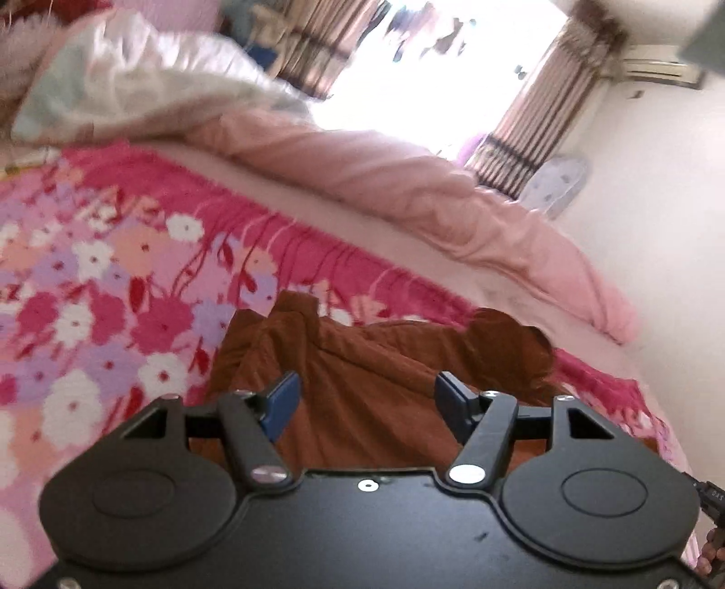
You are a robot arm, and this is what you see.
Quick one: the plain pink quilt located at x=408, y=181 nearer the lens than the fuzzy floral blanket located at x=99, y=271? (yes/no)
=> no
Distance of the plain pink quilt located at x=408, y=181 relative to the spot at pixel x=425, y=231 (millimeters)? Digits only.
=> 119
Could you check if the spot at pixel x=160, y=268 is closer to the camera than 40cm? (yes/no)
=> yes
